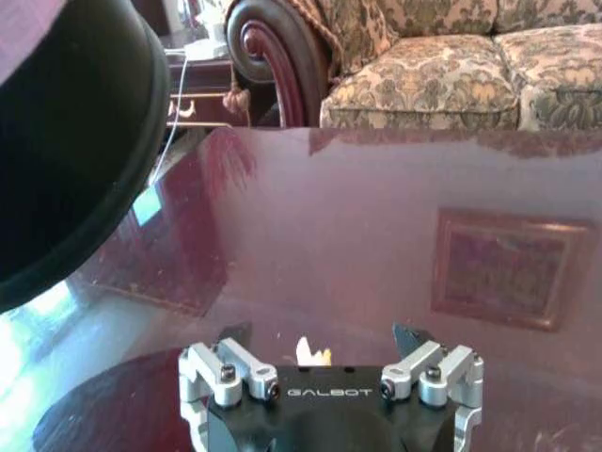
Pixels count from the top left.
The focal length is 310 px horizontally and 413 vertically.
If you stretched a string from the spot at pixel x=305, y=158 straight to the spot at pixel x=237, y=151, how long would it be? Answer in cm.
12.9 cm
What's the depth to the spot at pixel x=265, y=23? Answer in cm.
94.6 cm
From the camera, how far is the spot at pixel x=187, y=40? Answer in cm.
151.0 cm
which one is more distant the spot at pixel x=237, y=151 or the spot at pixel x=129, y=267
the spot at pixel x=237, y=151
depth of the spot at pixel x=123, y=377
Answer in cm.
24.7 cm
Of the two, the spot at pixel x=356, y=239 and the spot at pixel x=305, y=158, which one is farther back?
the spot at pixel x=305, y=158
Estimate, in the real 3D scene, the distance from the spot at pixel x=187, y=40 to the spot at pixel x=129, y=267. Answer in cm.
142.8 cm
